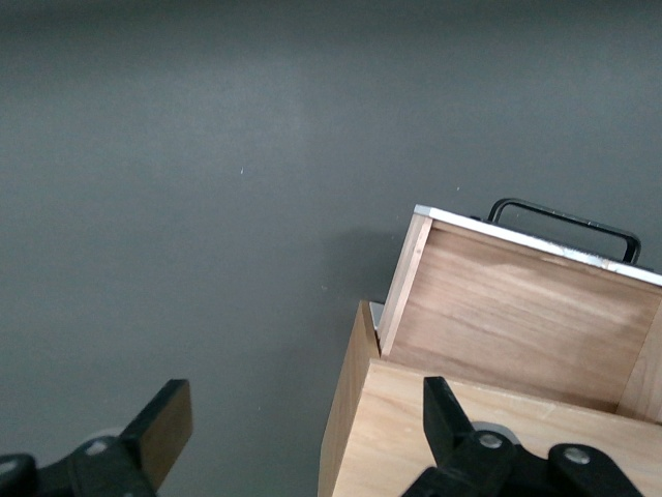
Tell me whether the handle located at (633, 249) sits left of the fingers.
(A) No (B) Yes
A
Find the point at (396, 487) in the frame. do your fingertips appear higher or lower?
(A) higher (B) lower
A
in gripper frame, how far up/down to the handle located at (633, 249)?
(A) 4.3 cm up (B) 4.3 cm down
A
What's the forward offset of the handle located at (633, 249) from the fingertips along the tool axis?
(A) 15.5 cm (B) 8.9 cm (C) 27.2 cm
C
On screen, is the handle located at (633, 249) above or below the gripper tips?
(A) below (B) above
B
